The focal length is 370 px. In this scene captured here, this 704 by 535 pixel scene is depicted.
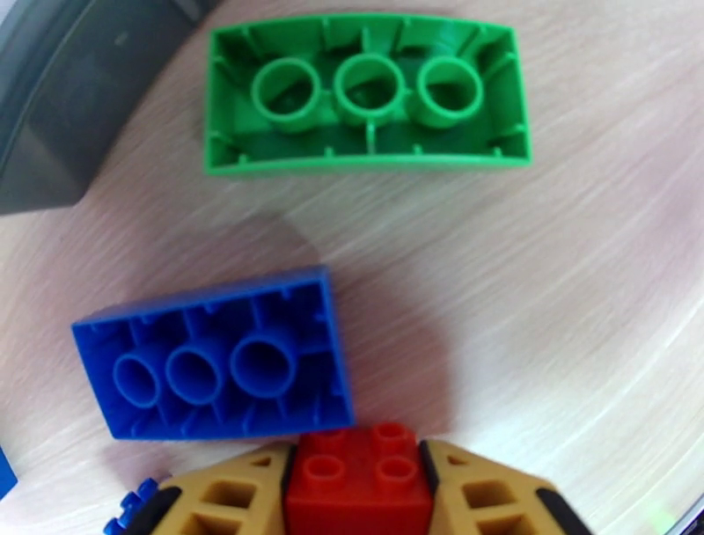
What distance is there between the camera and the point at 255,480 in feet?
0.223

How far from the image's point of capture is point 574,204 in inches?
3.47

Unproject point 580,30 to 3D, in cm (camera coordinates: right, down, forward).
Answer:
(7.2, -7.9, 7.9)

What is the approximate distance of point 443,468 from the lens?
0.074 meters

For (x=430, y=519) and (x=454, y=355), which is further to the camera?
(x=454, y=355)

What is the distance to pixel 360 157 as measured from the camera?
63 millimetres

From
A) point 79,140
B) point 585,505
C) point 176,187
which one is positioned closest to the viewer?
point 79,140

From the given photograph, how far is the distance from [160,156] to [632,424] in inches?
7.31

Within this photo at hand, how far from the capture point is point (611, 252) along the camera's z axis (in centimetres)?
9.1

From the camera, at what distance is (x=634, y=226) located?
9.0cm

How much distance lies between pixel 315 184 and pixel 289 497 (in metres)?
0.071

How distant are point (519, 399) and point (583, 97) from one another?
93 millimetres

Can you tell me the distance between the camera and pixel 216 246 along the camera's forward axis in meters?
0.087

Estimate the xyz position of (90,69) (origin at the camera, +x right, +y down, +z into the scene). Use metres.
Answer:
(-0.053, -0.041, 0.048)

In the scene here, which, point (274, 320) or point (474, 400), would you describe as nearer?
point (274, 320)

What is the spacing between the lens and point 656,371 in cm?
10.0

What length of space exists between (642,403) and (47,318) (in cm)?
22.0

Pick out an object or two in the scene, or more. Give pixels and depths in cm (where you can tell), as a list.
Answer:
- grey tray (54,106)
- green brick (366,97): 7.9 cm
- blue brick (215,365): 6.9 cm
- small red brick (362,488): 7.0 cm
